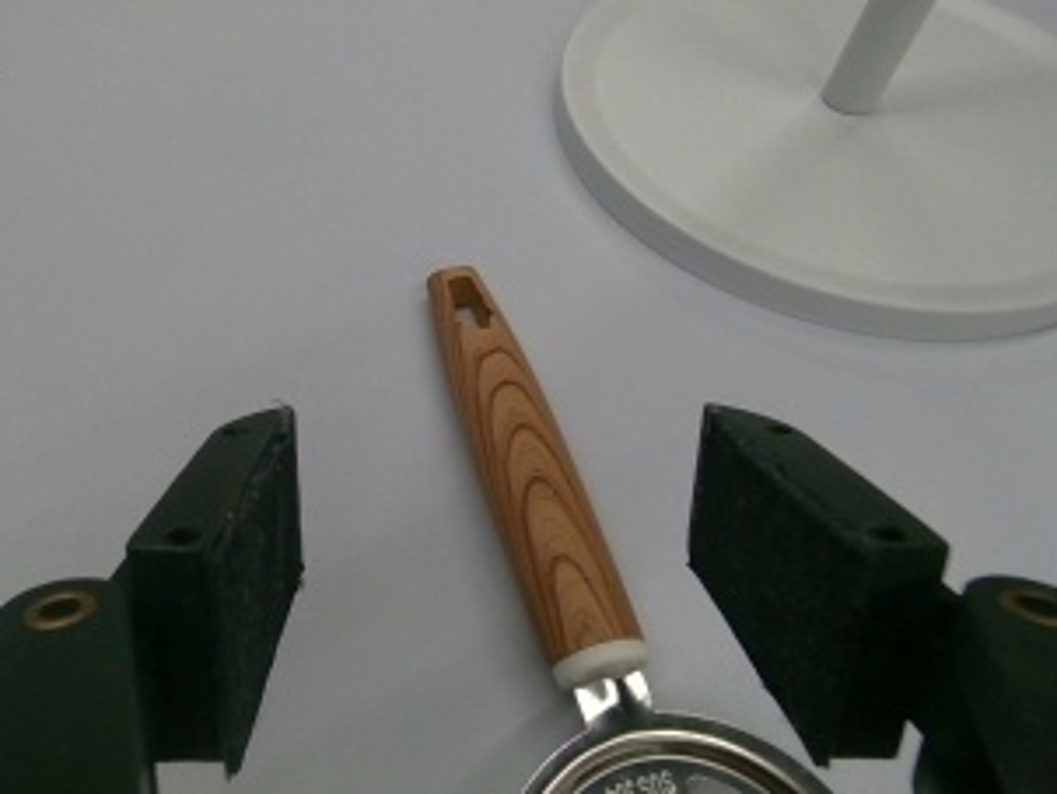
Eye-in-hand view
Q1. To grasp the handle at [547, 522], what opening width is needed, in centimetres?
A1. 2.1 centimetres

